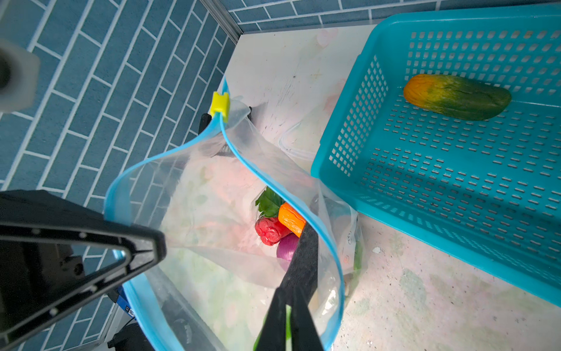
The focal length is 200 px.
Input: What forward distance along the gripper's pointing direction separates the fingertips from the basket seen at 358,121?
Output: roughly 26.9 centimeters
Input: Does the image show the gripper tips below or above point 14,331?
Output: above
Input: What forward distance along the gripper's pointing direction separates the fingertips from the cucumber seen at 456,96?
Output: roughly 23.4 centimeters
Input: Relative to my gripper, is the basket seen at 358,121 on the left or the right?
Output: right
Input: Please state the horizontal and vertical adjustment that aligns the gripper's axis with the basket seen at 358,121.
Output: right by 12.4 centimeters, up by 2.7 centimeters
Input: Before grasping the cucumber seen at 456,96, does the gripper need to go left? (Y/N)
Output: N
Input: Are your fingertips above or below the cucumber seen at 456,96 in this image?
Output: below
